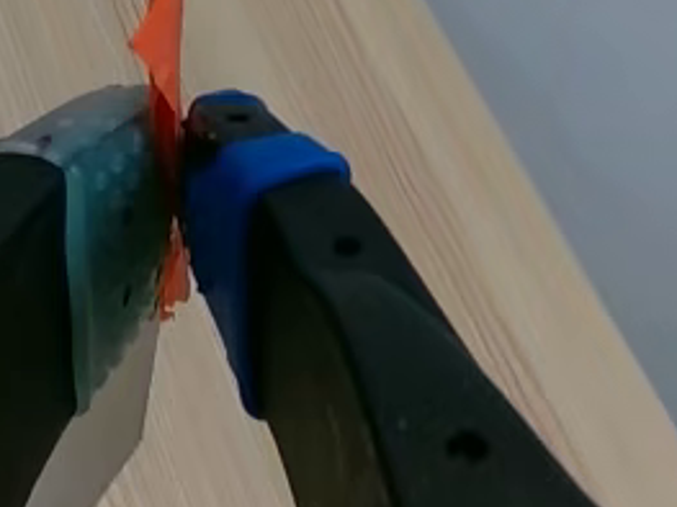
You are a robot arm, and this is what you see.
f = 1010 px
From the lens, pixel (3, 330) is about 3.5 inches away.
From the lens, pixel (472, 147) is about 24.4 inches away.
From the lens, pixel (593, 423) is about 21.2 inches away.
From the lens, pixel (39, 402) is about 4.0 inches away.
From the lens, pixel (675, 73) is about 34.2 inches away.
